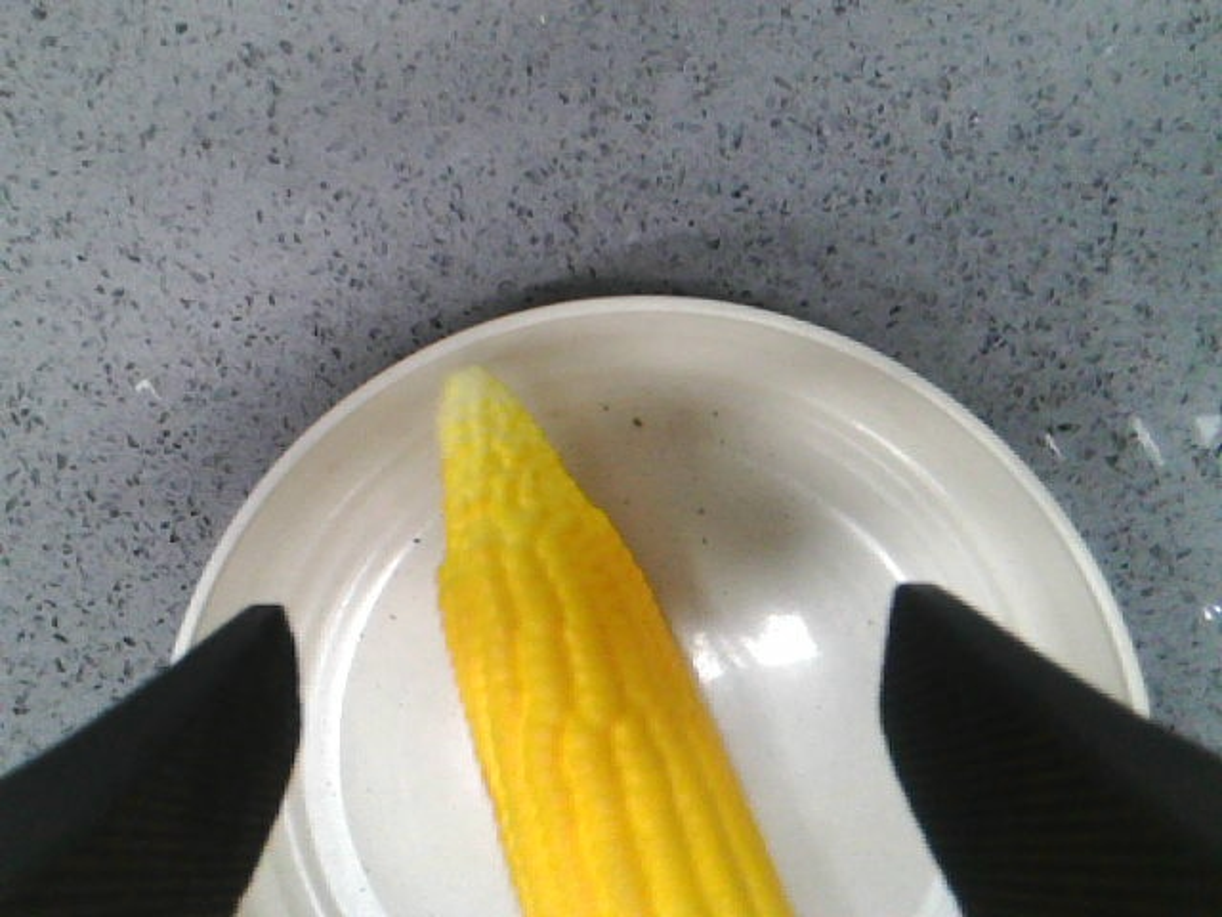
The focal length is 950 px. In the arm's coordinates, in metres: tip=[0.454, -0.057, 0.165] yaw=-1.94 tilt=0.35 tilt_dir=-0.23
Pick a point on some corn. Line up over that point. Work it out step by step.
Corn: at (608, 774)
Spot straight below the gripper: (592, 590)
Error right in the image ≈ 0.002 m
Error up in the image ≈ -0.026 m
Image right, in the arm's axes = (cos(yaw), sin(yaw)) = (cos(-1.94), sin(-1.94)) = (-0.361, -0.933)
Image up, in the arm's axes = (-sin(yaw), cos(yaw)) = (0.933, -0.361)
Move = error right × image right + error up × image up = 0.002 × (-0.361, -0.933) + (-0.026) × (0.933, -0.361) = (-0.025, 0.008) m
New position = tip + move = (0.454, -0.057) + (-0.025, 0.008) = (0.429, -0.049) m
Length of the move = √((-0.025)² + 0.008²) = 0.026 m
Lined up before the move (within 0.02 m)? 0.026 ≥ 0.02, so no
